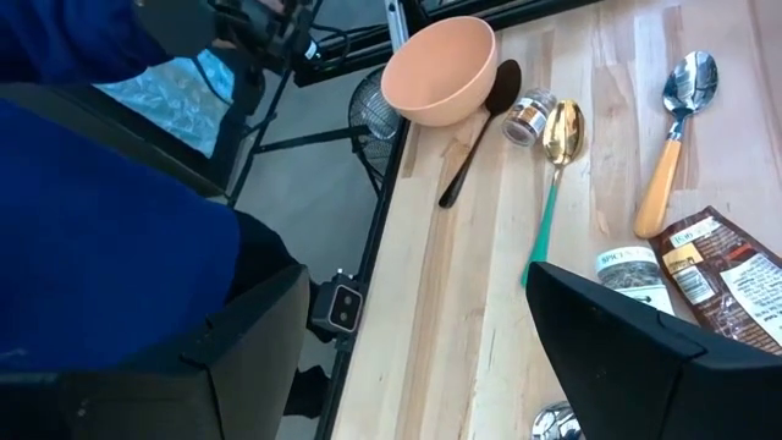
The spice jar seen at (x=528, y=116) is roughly 0.039 meters across.
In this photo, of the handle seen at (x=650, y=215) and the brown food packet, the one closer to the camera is the brown food packet.
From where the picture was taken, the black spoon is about 0.485 meters away.
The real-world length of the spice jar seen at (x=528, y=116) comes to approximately 0.065 meters.
